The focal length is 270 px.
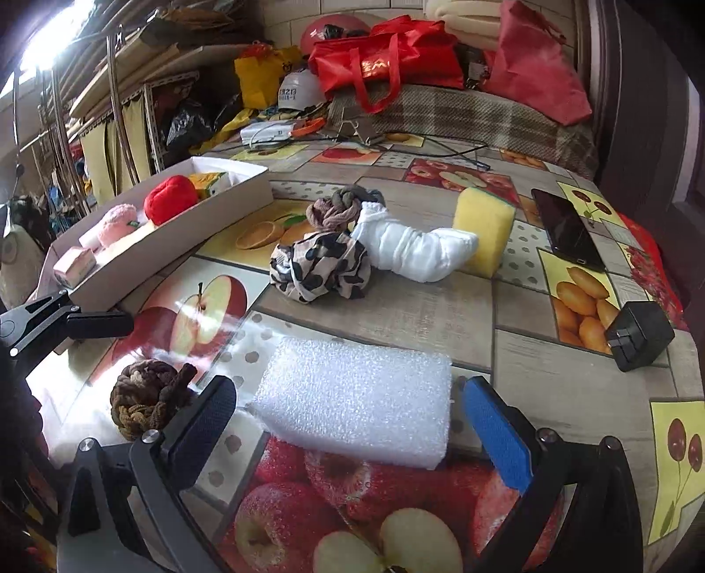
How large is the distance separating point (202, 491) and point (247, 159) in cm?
52.8

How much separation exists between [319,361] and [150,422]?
0.096m

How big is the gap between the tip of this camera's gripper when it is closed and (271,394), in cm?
4.0

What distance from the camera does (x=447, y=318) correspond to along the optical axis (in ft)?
0.546

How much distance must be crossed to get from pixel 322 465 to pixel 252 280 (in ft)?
0.468

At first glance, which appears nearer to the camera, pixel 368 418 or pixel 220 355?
pixel 368 418

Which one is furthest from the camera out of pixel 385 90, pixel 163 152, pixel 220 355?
pixel 163 152

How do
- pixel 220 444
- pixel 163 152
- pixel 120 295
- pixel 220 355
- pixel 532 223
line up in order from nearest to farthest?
pixel 220 444 → pixel 220 355 → pixel 120 295 → pixel 532 223 → pixel 163 152

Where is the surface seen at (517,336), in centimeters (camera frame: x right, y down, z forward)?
(11.0, 2.5, 15.3)

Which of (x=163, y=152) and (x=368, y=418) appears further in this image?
(x=163, y=152)

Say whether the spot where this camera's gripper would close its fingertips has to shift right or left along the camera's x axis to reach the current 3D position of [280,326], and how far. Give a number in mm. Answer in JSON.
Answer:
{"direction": "left", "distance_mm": 44}

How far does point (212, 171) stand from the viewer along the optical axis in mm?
353

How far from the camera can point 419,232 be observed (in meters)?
0.162

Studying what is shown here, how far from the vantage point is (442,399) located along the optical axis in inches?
4.18

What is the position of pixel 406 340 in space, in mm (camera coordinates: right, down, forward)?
(34, 24, 157)

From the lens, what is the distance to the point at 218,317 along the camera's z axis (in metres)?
0.174

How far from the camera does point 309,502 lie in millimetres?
95

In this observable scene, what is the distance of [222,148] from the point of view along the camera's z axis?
544mm

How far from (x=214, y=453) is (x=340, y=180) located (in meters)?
0.325

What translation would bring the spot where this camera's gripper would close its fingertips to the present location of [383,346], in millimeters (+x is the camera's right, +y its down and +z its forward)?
(19, -9, 25)

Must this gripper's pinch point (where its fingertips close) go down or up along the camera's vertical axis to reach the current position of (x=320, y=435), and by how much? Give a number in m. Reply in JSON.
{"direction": "down", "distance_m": 0.019}

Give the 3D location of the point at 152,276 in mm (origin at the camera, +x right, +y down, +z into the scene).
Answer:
(-188, -21, 210)

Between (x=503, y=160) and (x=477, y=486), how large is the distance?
1.715 ft

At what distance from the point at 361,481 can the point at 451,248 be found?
0.137 m

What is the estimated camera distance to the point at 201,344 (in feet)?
0.519

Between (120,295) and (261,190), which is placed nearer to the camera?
(120,295)

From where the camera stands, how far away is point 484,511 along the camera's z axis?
3.28 inches
